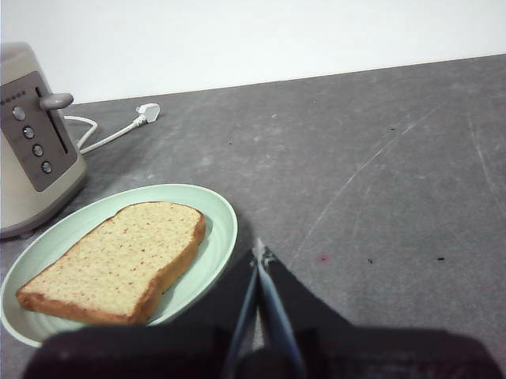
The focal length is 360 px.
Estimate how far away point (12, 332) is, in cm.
24.9
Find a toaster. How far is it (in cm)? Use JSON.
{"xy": [43, 173], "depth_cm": 39.0}
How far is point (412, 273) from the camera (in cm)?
27.1
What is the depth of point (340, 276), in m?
0.280
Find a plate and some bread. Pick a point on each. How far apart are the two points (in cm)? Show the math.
Plate: pixel (30, 327), depth ≈ 26.8 cm
Bread: pixel (111, 278), depth ≈ 28.4 cm
Difference in the image plane ≈ 6.5 cm
Depth difference = 28.4 − 26.8 = 1.6 cm
Total distance = √(difference in the image plane² + depth difference²) = √(6.5² + 1.6²) = 6.7 cm
